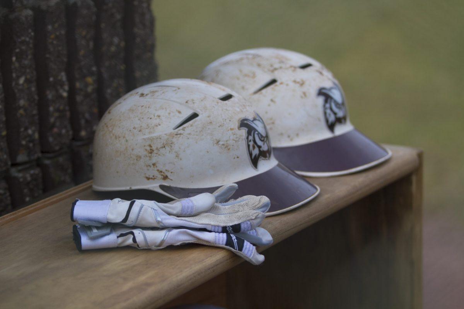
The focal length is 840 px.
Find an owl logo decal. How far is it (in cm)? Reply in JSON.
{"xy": [256, 139], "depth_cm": 100.0}
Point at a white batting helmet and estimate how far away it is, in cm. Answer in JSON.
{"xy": [191, 146], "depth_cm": 95.6}
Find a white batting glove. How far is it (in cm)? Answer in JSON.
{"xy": [178, 213], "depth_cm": 86.2}
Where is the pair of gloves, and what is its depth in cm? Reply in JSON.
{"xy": [175, 222], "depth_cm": 85.4}
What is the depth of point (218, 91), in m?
1.024
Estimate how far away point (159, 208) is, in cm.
86.2
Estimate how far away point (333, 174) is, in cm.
111.2
